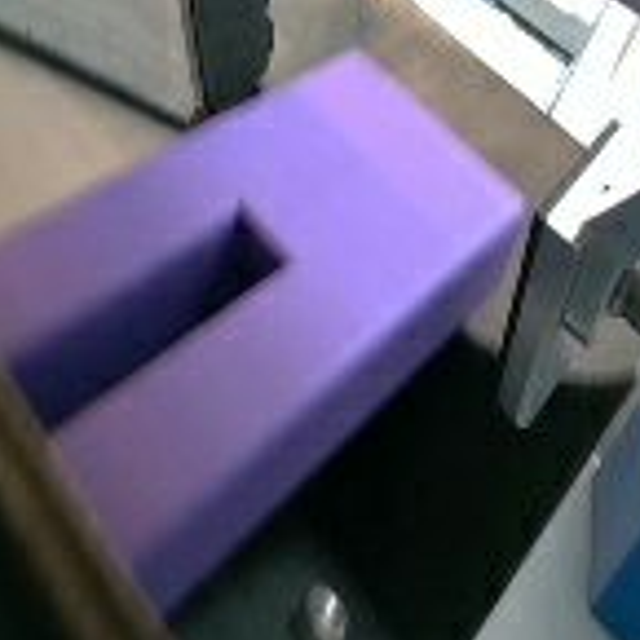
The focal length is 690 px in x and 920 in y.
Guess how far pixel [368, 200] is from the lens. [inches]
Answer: 5.5 inches.
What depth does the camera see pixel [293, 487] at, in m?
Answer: 0.115 meters.
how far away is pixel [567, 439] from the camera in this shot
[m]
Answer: 0.138 meters.
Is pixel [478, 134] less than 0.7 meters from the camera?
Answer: Yep.
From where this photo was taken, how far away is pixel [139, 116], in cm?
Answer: 36.5 centimeters.
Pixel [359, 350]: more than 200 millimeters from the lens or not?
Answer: Nope.
